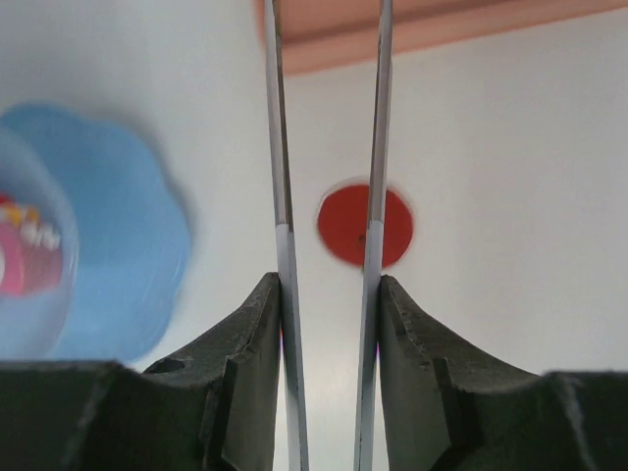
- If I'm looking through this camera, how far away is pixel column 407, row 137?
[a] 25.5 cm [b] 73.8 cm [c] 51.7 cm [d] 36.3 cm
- d
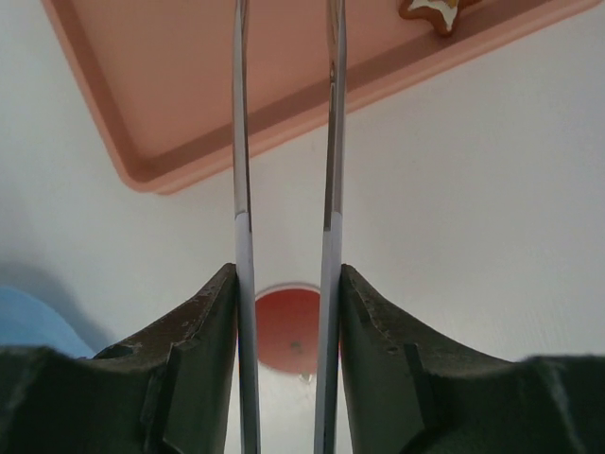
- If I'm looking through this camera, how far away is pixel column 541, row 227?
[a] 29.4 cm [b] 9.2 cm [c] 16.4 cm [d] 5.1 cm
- a
